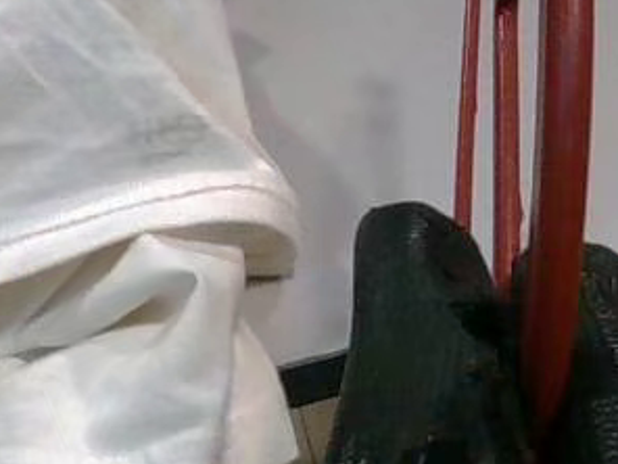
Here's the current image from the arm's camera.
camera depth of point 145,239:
8.4 in
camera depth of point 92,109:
9.0 in
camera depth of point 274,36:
16.4 in
